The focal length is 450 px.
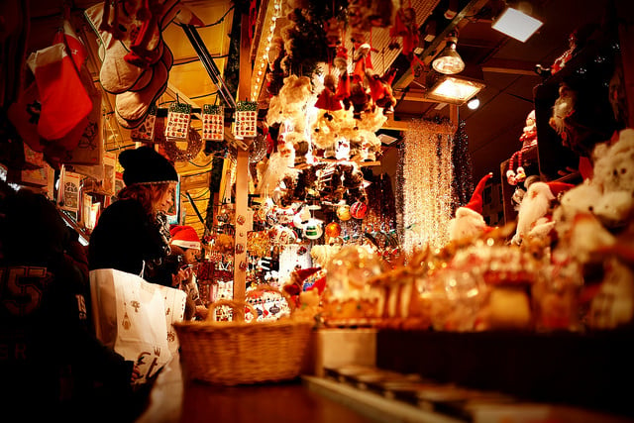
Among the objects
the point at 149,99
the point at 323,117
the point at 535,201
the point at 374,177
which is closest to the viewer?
the point at 535,201

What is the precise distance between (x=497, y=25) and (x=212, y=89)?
4.79m

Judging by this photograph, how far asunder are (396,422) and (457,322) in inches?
10.1

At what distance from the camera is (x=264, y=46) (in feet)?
12.1

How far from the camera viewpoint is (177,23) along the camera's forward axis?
175 inches

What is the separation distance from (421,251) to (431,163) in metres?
3.77

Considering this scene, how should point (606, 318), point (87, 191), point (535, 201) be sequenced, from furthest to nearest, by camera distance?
point (87, 191)
point (535, 201)
point (606, 318)

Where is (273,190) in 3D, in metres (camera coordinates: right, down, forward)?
(-0.38, -0.18, 3.99)

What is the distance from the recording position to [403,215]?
207 inches

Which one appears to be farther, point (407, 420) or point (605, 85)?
point (605, 85)

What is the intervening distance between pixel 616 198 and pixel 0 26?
271cm

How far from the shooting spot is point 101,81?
3.17 metres

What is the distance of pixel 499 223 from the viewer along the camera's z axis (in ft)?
21.6

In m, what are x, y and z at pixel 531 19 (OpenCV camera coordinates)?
(1.08, -0.97, 2.28)

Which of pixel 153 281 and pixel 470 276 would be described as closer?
pixel 470 276

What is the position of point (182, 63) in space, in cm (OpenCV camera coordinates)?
(-164, -180, 549)

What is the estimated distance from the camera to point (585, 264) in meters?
0.81

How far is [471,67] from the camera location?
3480 millimetres

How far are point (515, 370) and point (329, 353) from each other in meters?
0.66

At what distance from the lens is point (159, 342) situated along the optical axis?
2637 millimetres

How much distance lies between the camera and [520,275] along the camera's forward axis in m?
0.85

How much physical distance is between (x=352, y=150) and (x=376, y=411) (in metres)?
2.15

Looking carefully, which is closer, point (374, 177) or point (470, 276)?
point (470, 276)
